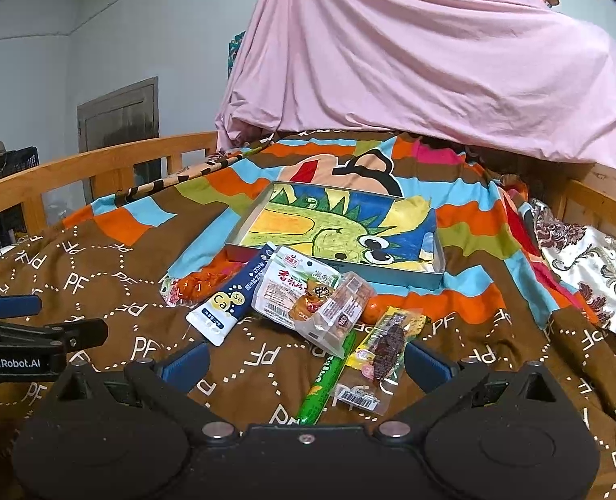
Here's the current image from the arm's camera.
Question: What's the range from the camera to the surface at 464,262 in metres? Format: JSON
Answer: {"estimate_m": 0.457}

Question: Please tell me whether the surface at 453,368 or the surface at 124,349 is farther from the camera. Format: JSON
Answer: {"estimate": "surface at 124,349"}

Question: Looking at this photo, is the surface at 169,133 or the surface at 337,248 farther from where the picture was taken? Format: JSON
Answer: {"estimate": "surface at 169,133"}

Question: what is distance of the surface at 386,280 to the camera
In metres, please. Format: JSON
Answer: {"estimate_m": 0.440}

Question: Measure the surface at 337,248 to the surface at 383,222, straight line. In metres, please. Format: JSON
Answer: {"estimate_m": 0.138}

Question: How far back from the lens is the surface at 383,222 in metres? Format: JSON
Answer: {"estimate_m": 0.600}

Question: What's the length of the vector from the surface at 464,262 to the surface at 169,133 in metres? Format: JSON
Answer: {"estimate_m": 1.516}

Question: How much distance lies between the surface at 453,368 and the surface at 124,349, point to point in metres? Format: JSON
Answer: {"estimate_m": 0.291}

